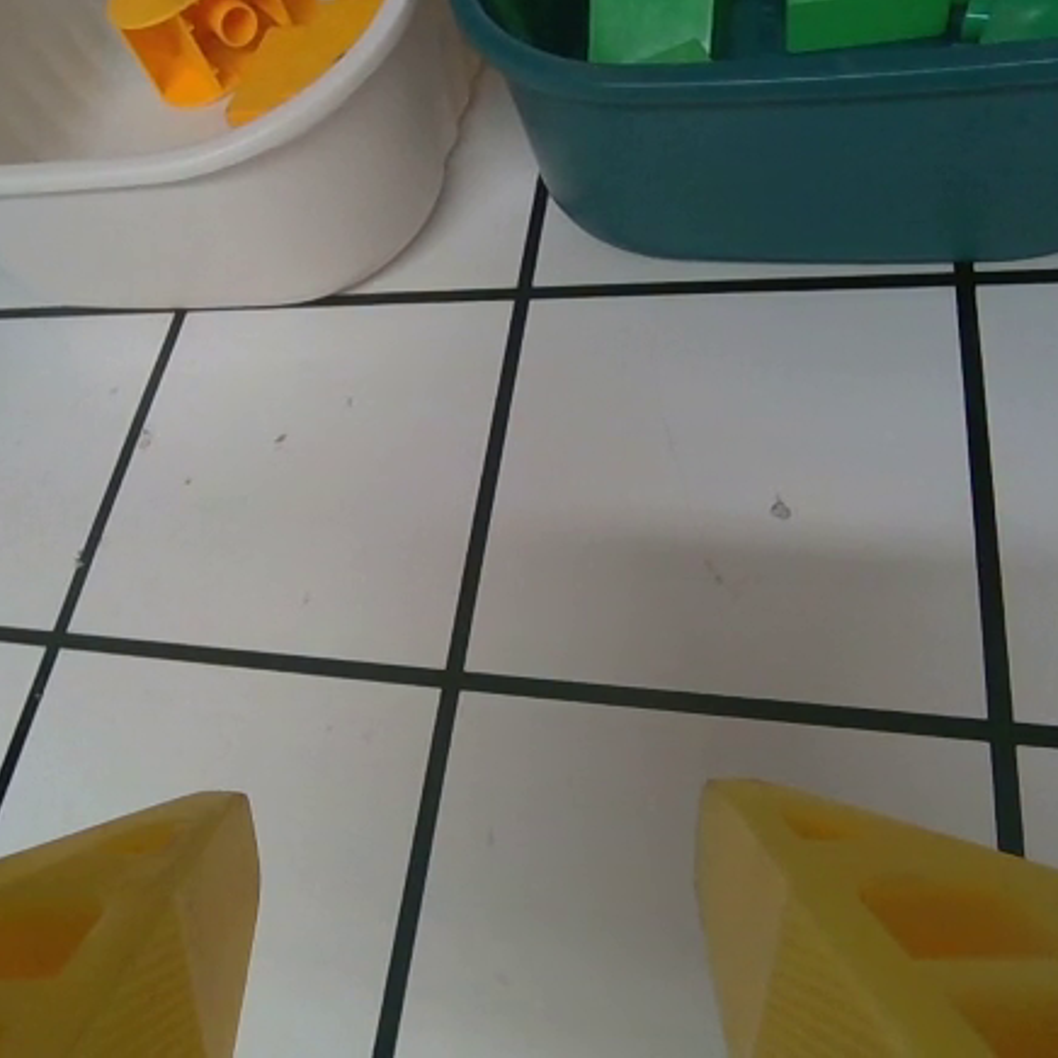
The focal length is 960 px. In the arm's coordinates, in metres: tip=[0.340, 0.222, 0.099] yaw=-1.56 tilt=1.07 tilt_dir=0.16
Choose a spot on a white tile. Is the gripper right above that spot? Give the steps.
White tile: pixel (734, 493)
Spot straight below the gripper: (608, 956)
Error right in the picture ≈ 0.035 m
Error up in the picture ≈ 0.085 m
Picture right, in the arm's axes = (cos(yaw), sin(yaw)) = (cos(-1.56), sin(-1.56)) = (0.011, -1.000)
Picture up, in the arm's axes = (-sin(yaw), cos(yaw)) = (1.000, 0.011)
Move = error right × picture right + error up × picture up = 0.035 × (0.011, -1.000) + 0.085 × (1.000, 0.011) = (0.085, -0.034) m
Target = tip + move = (0.340, 0.222) + (0.085, -0.034) = (0.425, 0.188) m
Length of the move = √(0.085² + (-0.034)²) = 0.092 m
Lined up (within 0.02 m)? 0.092 ≥ 0.02, so no
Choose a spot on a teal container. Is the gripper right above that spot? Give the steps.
Teal container: pixel (940, 149)
Spot straight below the gripper: (608, 956)
Error right in the picture ≈ 0.080 m
Error up in the picture ≈ 0.123 m
Picture right, in the arm's axes = (cos(yaw), sin(yaw)) = (cos(-1.56), sin(-1.56)) = (0.011, -1.000)
Picture up, in the arm's axes = (-sin(yaw), cos(yaw)) = (1.000, 0.011)
Move = error right × picture right + error up × picture up = 0.080 × (0.011, -1.000) + 0.123 × (1.000, 0.011) = (0.124, -0.079) m
Target = tip + move = (0.340, 0.222) + (0.124, -0.079) = (0.464, 0.143) m
Length of the move = √(0.124² + (-0.079)²) = 0.147 m
Lined up (within 0.02 m)? 0.147 ≥ 0.02, so no
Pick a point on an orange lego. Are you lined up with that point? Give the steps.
Orange lego: pixel (195, 13)
Spot straight below the gripper: (608, 956)
Error right in the picture ≈ -0.095 m
Error up in the picture ≈ 0.261 m
Picture right, in the arm's axes = (cos(yaw), sin(yaw)) = (cos(-1.56), sin(-1.56)) = (0.011, -1.000)
Picture up, in the arm's axes = (-sin(yaw), cos(yaw)) = (1.000, 0.011)
Move = error right × picture right + error up × picture up = -0.095 × (0.011, -1.000) + 0.261 × (1.000, 0.011) = (0.260, 0.098) m
Target = tip + move = (0.340, 0.222) + (0.260, 0.098) = (0.600, 0.320) m
Length of the move = √(0.260² + 0.098²) = 0.278 m
Lined up (within 0.02 m)? 0.278 ≥ 0.02, so no
